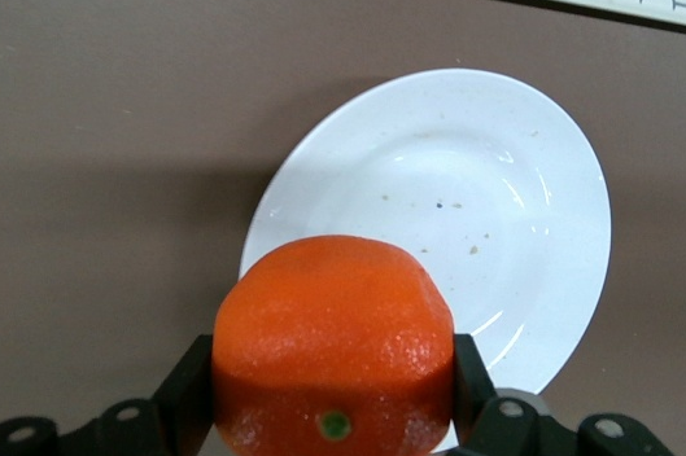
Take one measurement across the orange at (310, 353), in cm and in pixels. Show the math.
True span ≈ 6.6 cm
Endpoints: (213, 353), (451, 353)
Span in the image = 451 − 213 = 238 px
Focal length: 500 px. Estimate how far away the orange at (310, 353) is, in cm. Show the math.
Distance from the camera = focal length × true span / span in the image = 500 × 6.6 / 238 = 13.9 cm
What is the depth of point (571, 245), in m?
0.315
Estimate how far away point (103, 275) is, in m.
0.245
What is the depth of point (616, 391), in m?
0.391
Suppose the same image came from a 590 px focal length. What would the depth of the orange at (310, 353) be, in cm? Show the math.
Distance from the camera = focal length × true span / span in the image = 590 × 6.6 / 238 = 16.4 cm
